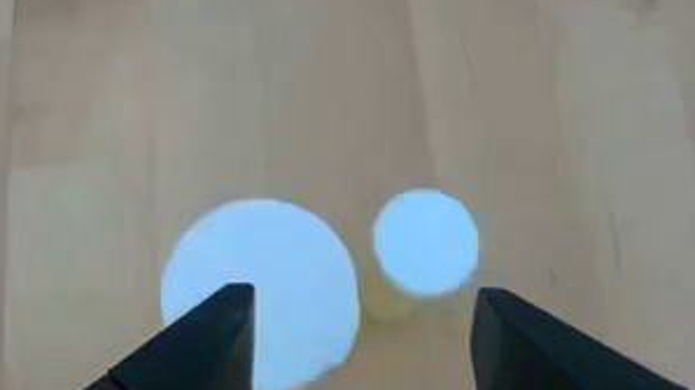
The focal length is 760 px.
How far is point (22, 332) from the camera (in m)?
0.231
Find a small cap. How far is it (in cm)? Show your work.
Location: (425, 241)
Edges: (426, 190), (426, 297)
Size in the image = 297 − 190 = 107 px
Actual size ≈ 2.6 cm
Depth = focal length × actual size ÷ size in the image = 760 × 2.6 ÷ 107 = 18.5 cm
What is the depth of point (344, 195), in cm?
25.1
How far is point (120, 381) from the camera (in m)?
0.074
